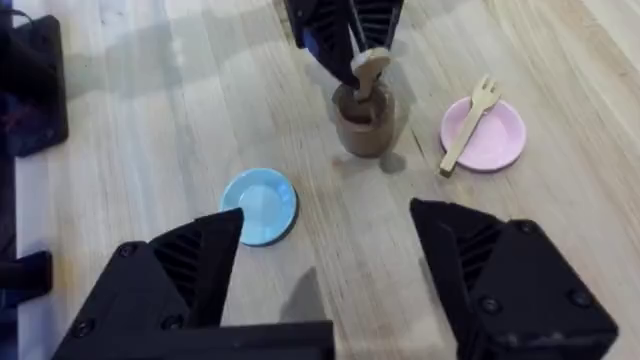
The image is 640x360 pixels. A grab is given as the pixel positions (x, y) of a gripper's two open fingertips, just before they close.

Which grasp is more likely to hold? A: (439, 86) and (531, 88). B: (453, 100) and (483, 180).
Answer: B

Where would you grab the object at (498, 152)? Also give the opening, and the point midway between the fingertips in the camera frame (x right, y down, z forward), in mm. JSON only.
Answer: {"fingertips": [[433, 126], [529, 130]], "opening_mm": 90, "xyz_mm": [155, -46, 364]}

